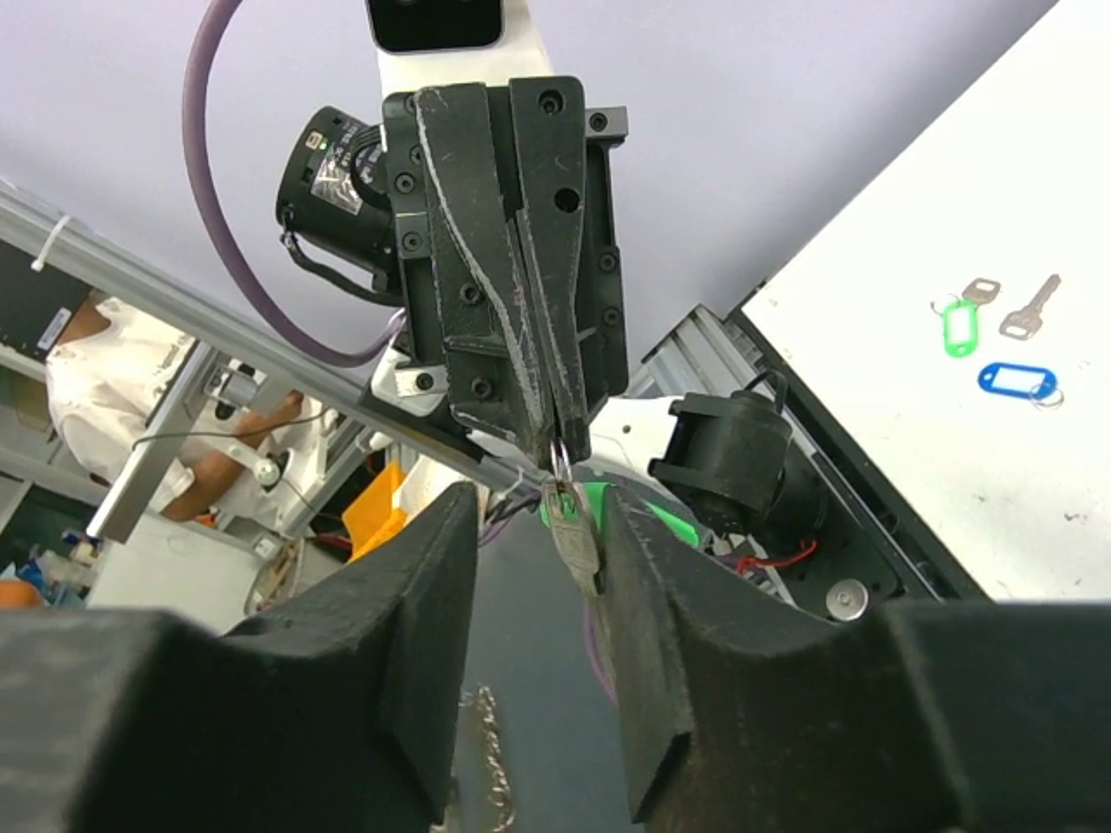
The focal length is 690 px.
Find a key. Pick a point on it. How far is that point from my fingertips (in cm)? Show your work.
Where the fingertips would meet: pixel (538, 500), depth ≈ 14.9 cm
Key: pixel (1019, 325), depth ≈ 47.5 cm
Forward = object depth − fingertip depth = 47.5 − 14.9 = 32.6 cm
Right of the fingertips ≈ 33.1 cm
Down from the fingertips ≈ -8.1 cm
Straight-line distance = √(forward² + right² + down²) = √(32.6² + 33.1² + (-8.1)²) = 47.2 cm
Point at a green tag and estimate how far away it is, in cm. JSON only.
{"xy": [962, 313], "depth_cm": 51.2}
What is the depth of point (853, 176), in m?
0.69
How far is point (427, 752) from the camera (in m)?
0.09
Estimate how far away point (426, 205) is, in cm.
21.5
